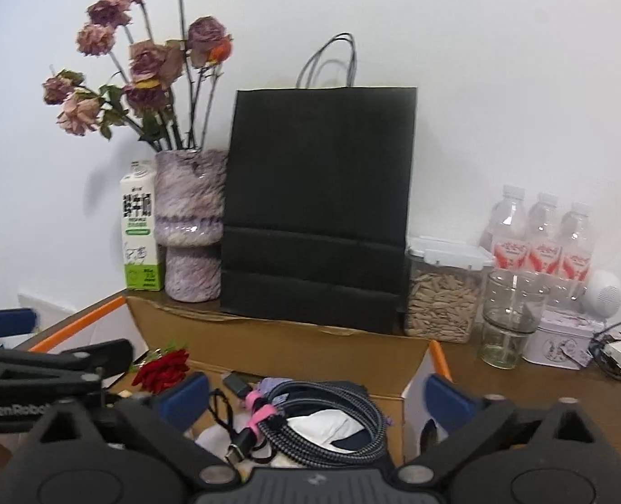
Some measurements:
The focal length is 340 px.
Question: Which object lies further away from the lens, the seed jar at pixel 445,300 or pixel 269,328?
Answer: the seed jar at pixel 445,300

Question: Pick the nearer of pixel 517,125 and the tin at pixel 557,340.
Answer: the tin at pixel 557,340

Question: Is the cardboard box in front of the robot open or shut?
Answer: Open at the top

Question: I need to know if pixel 92,221 is closer than 500 mm to the camera.
Answer: no

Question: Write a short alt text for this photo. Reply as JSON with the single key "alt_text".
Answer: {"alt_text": "Robot arms in front of a cardboard box holding a coiled cable, with a black paper bag, a vase of flowers and bottles behind it"}

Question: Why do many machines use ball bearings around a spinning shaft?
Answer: Ball bearings reduce friction so the shaft can turn smoothly with less wear.

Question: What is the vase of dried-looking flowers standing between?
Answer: The vase stands between a milk carton and a black paper bag.

